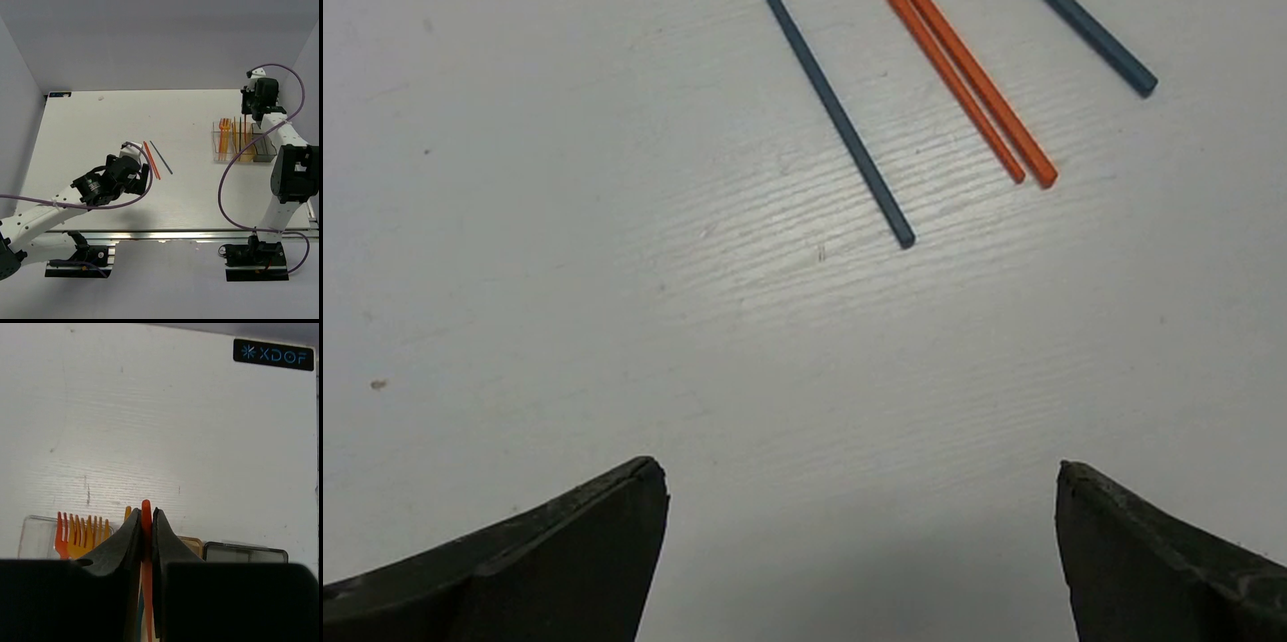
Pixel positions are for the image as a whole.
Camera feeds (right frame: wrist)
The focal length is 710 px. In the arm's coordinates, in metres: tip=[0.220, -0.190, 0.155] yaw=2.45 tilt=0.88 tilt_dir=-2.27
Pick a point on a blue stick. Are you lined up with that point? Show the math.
Blue stick: pixel (834, 106)
Spot straight below the gripper: (868, 434)
Gap right in the picture ~ -0.014 m
Gap up in the picture ~ 0.135 m
Picture right, in the arm's axes = (cos(yaw), sin(yaw)) = (cos(2.45), sin(2.45)) = (-0.770, 0.638)
Picture up, in the arm's axes = (-sin(yaw), cos(yaw)) = (-0.638, -0.770)
Move = gap right * picture right + gap up * picture up = -0.014 * (-0.770, 0.638) + 0.135 * (-0.638, -0.770) = (-0.075, -0.113) m
Target = tip + move = (0.220, -0.190) + (-0.075, -0.113) = (0.145, -0.303) m
Length of the move = sqrt((-0.075)**2 + (-0.113)**2) = 0.136 m
Lined up (within 0.02 m)? 0.136 >= 0.02, so no
